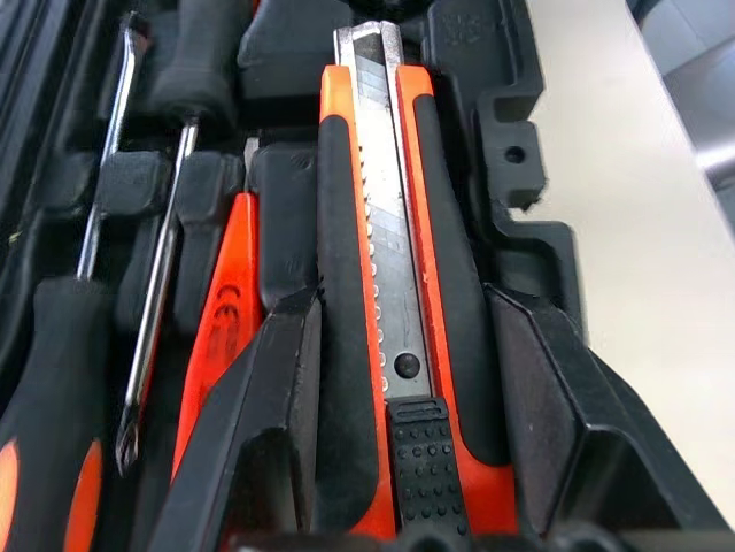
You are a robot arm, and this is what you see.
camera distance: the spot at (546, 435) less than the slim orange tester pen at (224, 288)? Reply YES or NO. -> YES
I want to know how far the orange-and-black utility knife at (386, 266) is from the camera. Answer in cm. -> approximately 9.8 cm
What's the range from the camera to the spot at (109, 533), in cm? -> approximately 9.8 cm
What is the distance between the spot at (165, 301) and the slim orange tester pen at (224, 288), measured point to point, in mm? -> approximately 18 mm
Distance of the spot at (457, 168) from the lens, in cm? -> approximately 11.7 cm
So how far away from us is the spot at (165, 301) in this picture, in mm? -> approximately 113 mm
